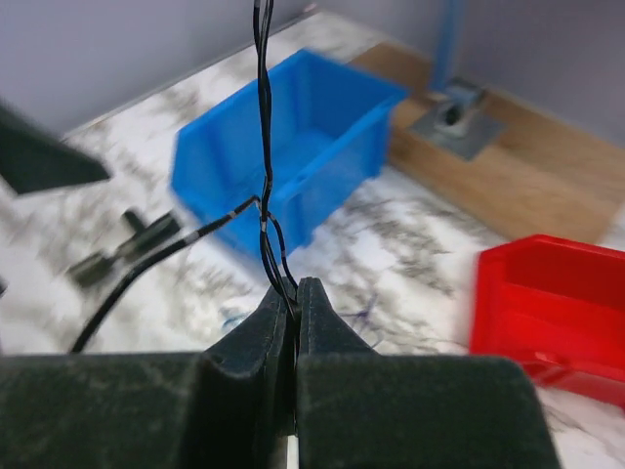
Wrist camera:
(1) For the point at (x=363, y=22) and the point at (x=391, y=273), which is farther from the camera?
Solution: the point at (x=363, y=22)
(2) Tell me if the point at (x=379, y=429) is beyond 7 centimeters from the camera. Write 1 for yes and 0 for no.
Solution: 0
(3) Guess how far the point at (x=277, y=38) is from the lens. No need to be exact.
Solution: 70 centimeters
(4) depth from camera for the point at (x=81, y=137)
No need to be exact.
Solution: 56 centimeters
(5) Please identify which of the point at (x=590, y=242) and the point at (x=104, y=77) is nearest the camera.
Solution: the point at (x=590, y=242)
